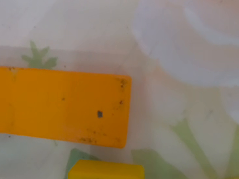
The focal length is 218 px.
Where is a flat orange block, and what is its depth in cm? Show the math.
Position in the image: (35, 103)
Edge pixels: (31, 136), (36, 68)
Size in the image = √((36 − 31)² + (136 − 68)²) = 68 px
Real size ≈ 2.8 cm
Depth = focal length × real size / size in the image = 218 × 2.8 / 68 = 9.0 cm
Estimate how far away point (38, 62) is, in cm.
10.7
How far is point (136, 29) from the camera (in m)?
0.098
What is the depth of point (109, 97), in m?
0.091
